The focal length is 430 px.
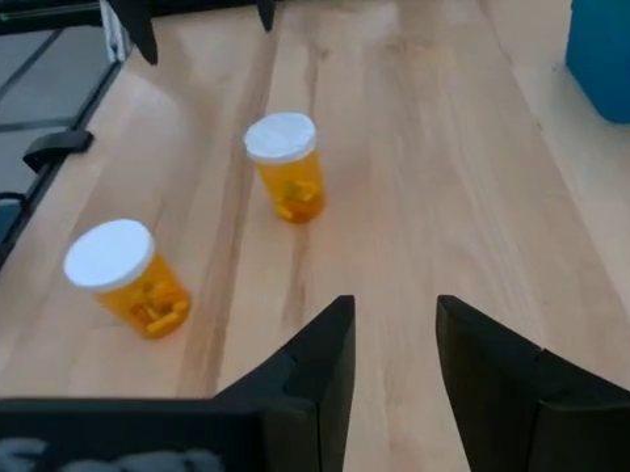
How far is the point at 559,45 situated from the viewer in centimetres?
39.7

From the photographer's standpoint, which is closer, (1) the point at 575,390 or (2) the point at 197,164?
(1) the point at 575,390

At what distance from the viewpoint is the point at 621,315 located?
0.22m

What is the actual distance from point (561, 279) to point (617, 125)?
164 millimetres

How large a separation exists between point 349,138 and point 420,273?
5.84 inches

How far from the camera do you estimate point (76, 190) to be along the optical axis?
379 millimetres

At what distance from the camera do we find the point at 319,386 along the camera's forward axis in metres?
0.06

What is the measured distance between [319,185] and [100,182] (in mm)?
203

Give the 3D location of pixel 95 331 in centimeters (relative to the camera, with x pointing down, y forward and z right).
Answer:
(6.1, 28.3, -13.9)

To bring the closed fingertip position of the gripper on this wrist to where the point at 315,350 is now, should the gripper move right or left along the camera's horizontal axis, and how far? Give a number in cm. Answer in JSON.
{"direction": "left", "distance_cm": 2.0}

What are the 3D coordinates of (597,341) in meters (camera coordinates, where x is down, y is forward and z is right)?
(0.058, 0.216, 0.154)

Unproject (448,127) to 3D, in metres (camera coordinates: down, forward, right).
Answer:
(-0.091, 0.349, 0.112)

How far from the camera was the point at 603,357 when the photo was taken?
8.29 inches

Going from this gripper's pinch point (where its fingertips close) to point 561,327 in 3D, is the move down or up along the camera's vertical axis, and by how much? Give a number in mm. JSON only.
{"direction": "down", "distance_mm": 32}

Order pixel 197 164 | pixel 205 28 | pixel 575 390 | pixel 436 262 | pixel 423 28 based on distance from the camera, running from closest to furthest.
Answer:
pixel 575 390, pixel 436 262, pixel 197 164, pixel 423 28, pixel 205 28

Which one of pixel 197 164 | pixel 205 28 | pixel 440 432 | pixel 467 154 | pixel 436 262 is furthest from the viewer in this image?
pixel 205 28

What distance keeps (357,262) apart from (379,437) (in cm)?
10.8

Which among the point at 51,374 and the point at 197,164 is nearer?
the point at 51,374

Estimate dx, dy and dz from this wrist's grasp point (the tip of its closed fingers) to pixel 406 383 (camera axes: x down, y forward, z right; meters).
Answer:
(0.060, 0.116, 0.028)

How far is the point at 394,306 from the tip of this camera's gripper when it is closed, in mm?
151

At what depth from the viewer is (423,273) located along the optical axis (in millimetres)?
264

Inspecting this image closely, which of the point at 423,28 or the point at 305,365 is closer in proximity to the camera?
the point at 305,365

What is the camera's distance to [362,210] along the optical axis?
12.10 inches

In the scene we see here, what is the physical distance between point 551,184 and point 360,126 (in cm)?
16.3

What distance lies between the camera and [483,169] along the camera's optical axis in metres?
0.31

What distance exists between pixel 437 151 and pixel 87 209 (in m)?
0.29

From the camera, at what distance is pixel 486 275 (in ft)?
0.83
